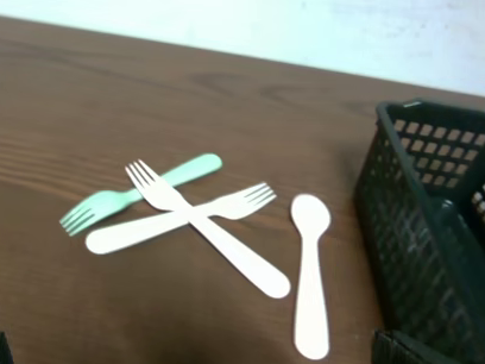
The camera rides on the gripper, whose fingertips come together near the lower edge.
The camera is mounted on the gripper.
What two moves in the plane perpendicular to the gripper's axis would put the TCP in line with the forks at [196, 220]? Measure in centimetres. 0.8 centimetres to the right, 6.8 centimetres down.
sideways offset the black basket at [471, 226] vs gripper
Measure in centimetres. 25.5 centimetres to the right.
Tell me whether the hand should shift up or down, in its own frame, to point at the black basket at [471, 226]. Down.
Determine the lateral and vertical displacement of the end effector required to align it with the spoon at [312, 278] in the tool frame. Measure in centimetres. 9.4 centimetres to the right, 9.7 centimetres down.
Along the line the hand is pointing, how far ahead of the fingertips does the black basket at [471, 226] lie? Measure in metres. 0.233 metres.
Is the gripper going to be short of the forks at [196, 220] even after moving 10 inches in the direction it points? No.
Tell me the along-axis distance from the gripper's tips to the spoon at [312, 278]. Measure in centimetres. 16.7 centimetres.
